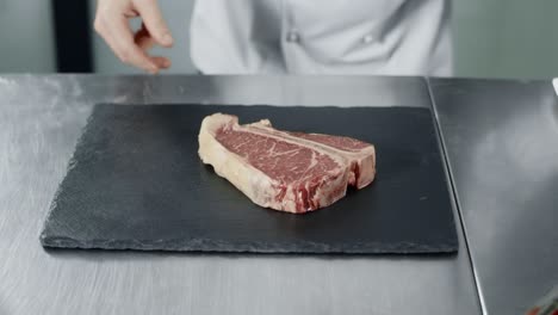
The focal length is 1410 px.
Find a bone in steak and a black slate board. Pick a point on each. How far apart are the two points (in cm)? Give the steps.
Bone in steak: at (285, 162), depth ≈ 163.6 cm
Black slate board: at (212, 215), depth ≈ 158.5 cm
Offset across the image ≈ 10.1 cm
Depth offset = 163.6 - 158.5 = 5.1 cm
Straight-line distance = sqrt(offset across the image^2 + depth offset^2) = sqrt(10.1^2 + 5.1^2) = 11.3 cm
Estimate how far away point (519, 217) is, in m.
1.61
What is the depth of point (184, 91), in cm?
194.1
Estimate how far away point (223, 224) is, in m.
1.57
